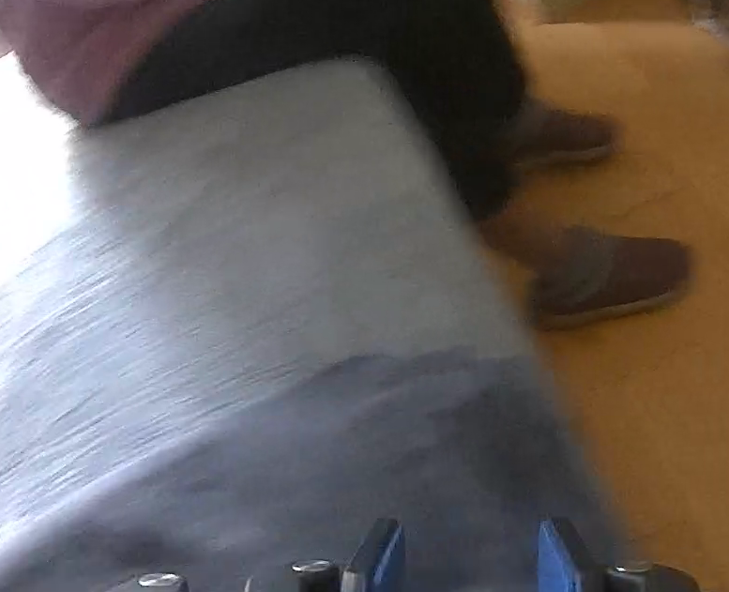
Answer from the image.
The point at (5,144) sits 894 millimetres from the camera.
The point at (120,110) lies at roughly 721 millimetres from the camera.
Going straight from the point at (294,225) to the point at (5,144) covers 647 millimetres.
From the lens, the point at (105,56) is about 679 millimetres away.
Out of the point at (294,225) and the point at (641,290), the one further from the camera is the point at (641,290).
The difference in camera distance, the point at (599,353) minus the point at (332,22), is 237 millimetres.
